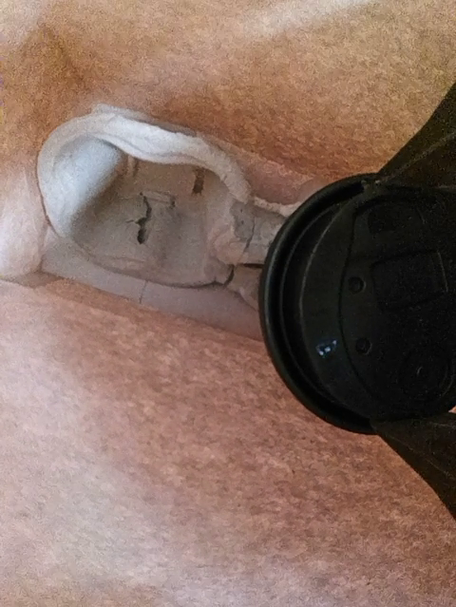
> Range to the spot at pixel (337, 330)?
It's 3.0 inches away.
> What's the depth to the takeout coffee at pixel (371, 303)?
Looks like 2.9 inches.
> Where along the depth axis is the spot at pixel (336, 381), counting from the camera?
About 3.1 inches from the camera.
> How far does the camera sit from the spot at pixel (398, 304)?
Its depth is about 2.8 inches.
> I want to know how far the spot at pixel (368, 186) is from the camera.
Maybe 3.0 inches.
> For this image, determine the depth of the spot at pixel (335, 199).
Its depth is about 3.5 inches.
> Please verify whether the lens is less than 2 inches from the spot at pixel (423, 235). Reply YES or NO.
NO
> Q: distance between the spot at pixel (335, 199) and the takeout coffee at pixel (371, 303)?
Estimated: 1.4 inches.
